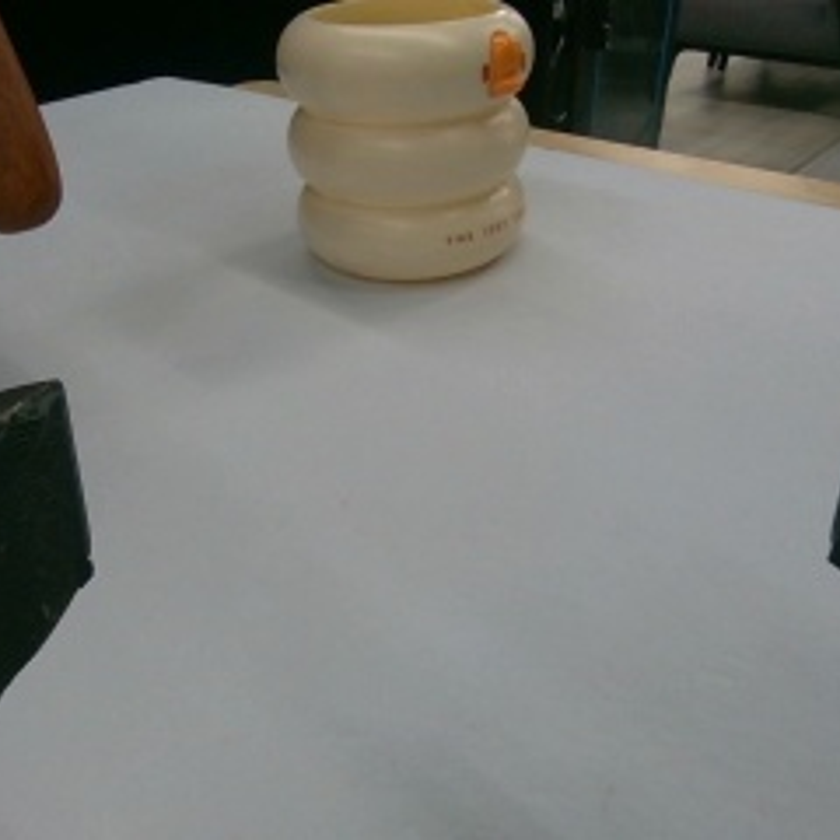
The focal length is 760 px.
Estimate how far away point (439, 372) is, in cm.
27.0
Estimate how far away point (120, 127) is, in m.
0.548
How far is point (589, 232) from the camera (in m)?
0.365
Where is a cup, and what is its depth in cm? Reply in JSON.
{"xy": [404, 71], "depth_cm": 27.2}
